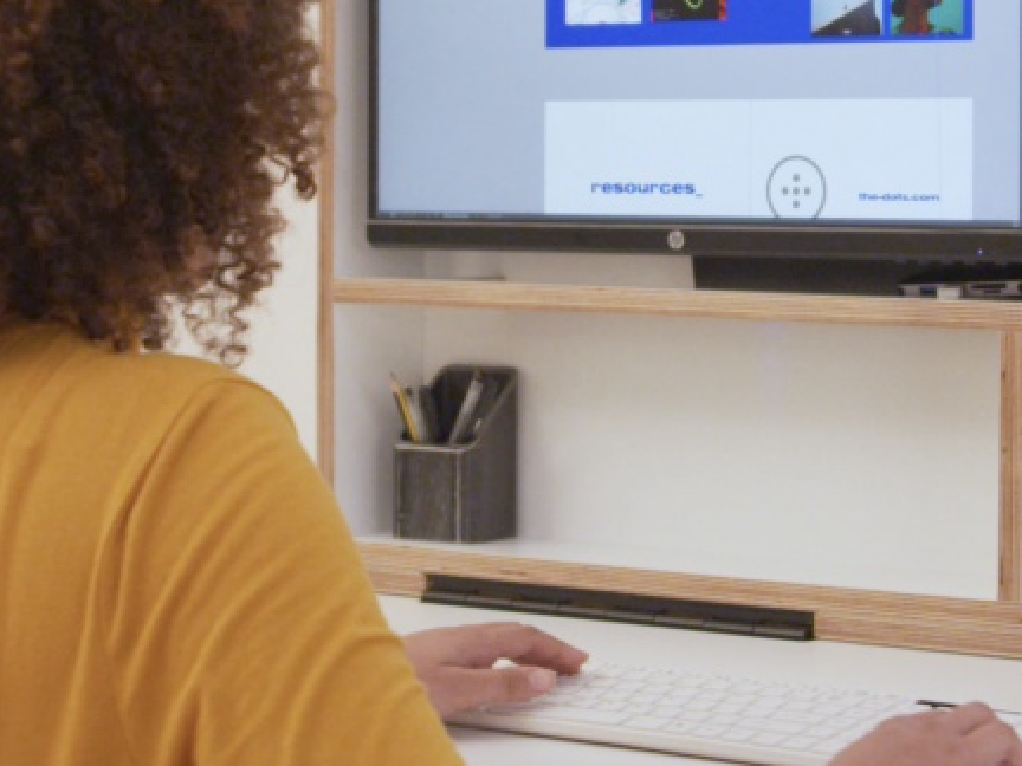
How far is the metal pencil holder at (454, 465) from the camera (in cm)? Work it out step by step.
Edges: (454, 365), (454, 543)
Physical size ~ 15.6 cm
Size in the image = 543 - 365 = 178 px
Focal length ~ 2160 px
Depth = focal length * physical size / size in the image = 2160 * 15.6 / 178 = 189.3 cm
